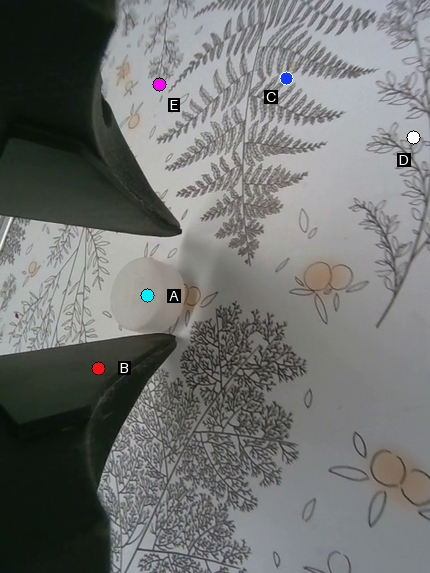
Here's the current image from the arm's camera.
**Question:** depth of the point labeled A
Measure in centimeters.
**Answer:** 14.8 cm.

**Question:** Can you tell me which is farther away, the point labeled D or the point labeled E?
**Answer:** The point labeled E.

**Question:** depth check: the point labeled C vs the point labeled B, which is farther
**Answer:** The point labeled C.

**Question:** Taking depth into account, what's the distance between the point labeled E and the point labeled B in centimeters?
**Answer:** 16.7 cm.

